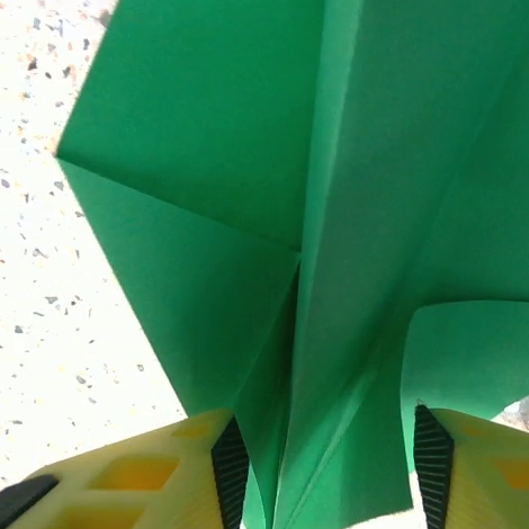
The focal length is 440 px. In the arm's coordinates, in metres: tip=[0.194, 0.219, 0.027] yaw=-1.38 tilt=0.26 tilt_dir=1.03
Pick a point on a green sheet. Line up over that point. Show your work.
Green sheet: pixel (299, 169)
Where the gripper would land: (337, 414)
Error right in the image ≈ -0.009 m
Error up in the image ≈ 0.053 m
Image right, in the arm's axes = (cos(yaw), sin(yaw)) = (cos(-1.38), sin(-1.38)) = (0.190, -0.982)
Image up, in the arm's axes = (-sin(yaw), cos(yaw)) = (0.982, 0.190)
Move = error right × image right + error up × image up = -0.009 × (0.190, -0.982) + 0.053 × (0.982, 0.190) = (0.050, 0.019) m
New position = tip + move = (0.194, 0.219) + (0.050, 0.019) = (0.244, 0.238) m
Distance to move = √(0.050² + 0.019²) = 0.053 m
Lined up to begin with (within 0.02 m)? 0.053 ≥ 0.02, so no
